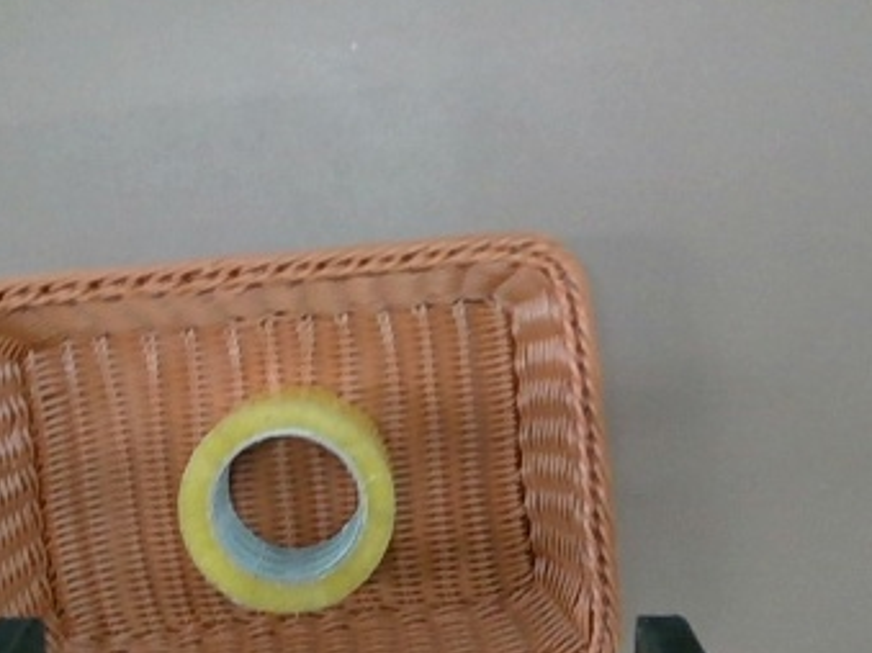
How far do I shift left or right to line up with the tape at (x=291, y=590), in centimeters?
Left by 5.1 centimeters

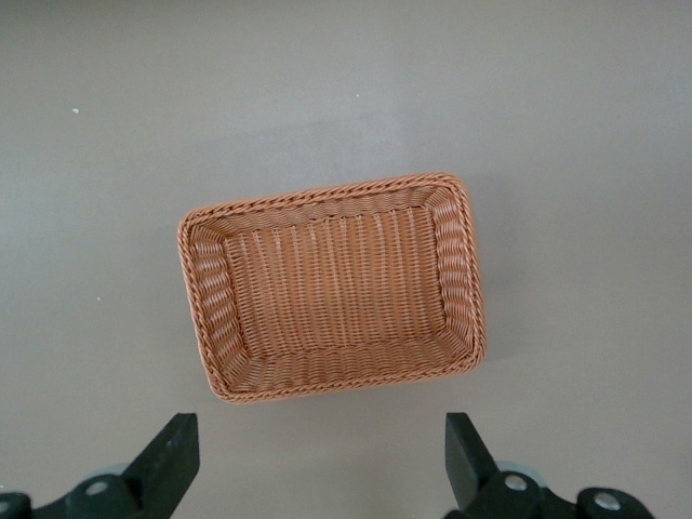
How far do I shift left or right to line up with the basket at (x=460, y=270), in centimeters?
Right by 14.5 centimeters

